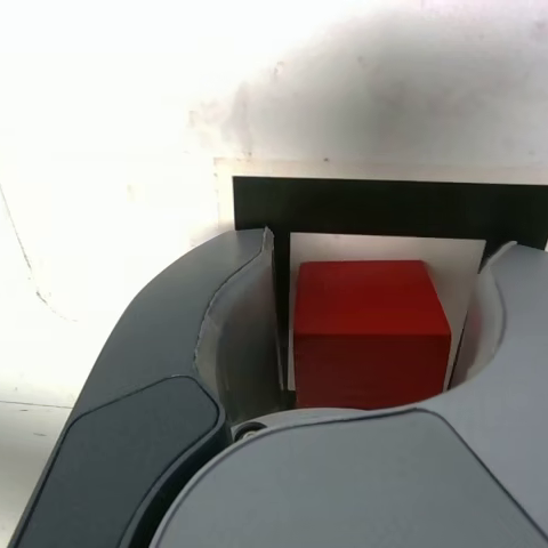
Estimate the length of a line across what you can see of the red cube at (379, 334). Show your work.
True size ≈ 3.9 cm
Endpoints: (293, 334), (450, 334)
Size in the image = 450 − 293 = 157 px
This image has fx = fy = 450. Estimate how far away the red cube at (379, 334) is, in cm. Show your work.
Depth = focal length × true size ÷ size in the image = 450 × 3.9 ÷ 157 = 11.2 cm
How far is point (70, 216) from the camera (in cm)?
15.1
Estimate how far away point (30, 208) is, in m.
0.151
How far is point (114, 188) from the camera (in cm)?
14.4
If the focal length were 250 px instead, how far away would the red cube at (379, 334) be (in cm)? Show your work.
Depth = focal length × true size ÷ size in the image = 250 × 3.9 ÷ 157 = 6.2 cm
